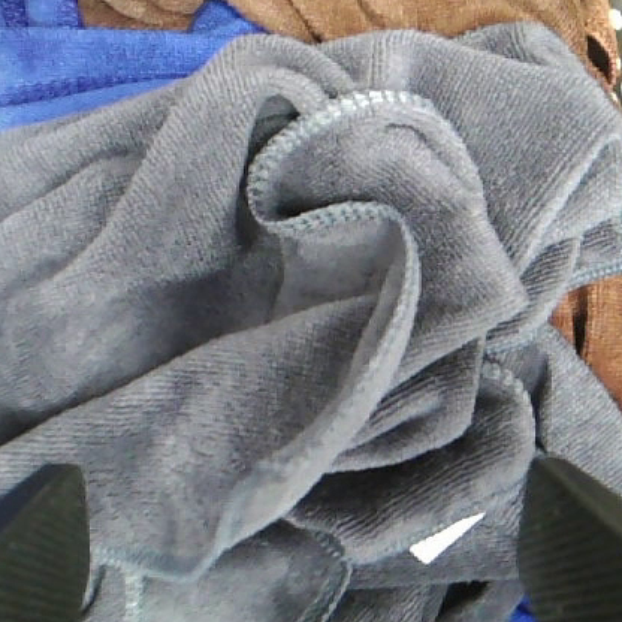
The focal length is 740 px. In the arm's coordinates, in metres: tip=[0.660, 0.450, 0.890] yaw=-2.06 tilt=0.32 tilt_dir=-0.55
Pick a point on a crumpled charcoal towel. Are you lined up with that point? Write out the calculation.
Crumpled charcoal towel: pixel (277, 325)
Where the gripper would land: (297, 480)
Error right in the picture: about -0.004 m
Error up in the picture: about 0.029 m
Picture right, in the arm's axes = (cos(yaw), sin(yaw)) = (cos(-2.06), sin(-2.06)) = (-0.470, -0.883)
Picture up, in the arm's axes = (-sin(yaw), cos(yaw)) = (0.883, -0.470)
Move = error right * picture right + error up * picture up = -0.004 * (-0.470, -0.883) + 0.029 * (0.883, -0.470) = (0.027, -0.010) m
New position = tip + move = (0.660, 0.450) + (0.027, -0.010) = (0.687, 0.440) m
Length of the move = sqrt(0.027^2 + (-0.010)^2) = 0.029 m
Lined up (within 0.02 m)? 0.029 >= 0.02, so no
